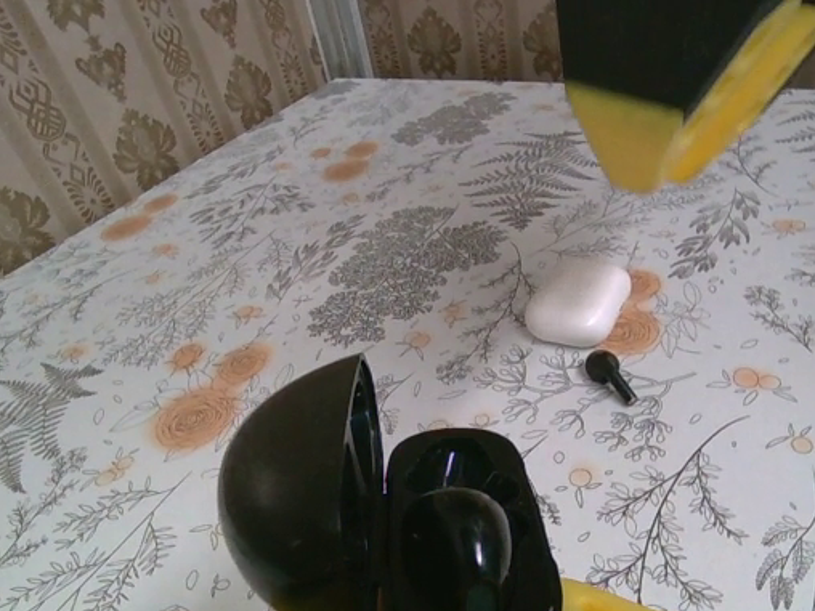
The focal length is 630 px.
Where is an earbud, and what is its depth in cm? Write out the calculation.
Pixel: (604, 364)
Endpoints: (589, 354), (636, 401)
Size in the image = √((636 − 589)² + (401 − 354)²) = 66 px
Real size ≈ 3.2 cm
Depth = focal length × real size ÷ size in the image = 630 × 3.2 ÷ 66 = 30.5 cm
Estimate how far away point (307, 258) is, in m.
0.419
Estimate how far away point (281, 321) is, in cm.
36.9
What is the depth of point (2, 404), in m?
0.348
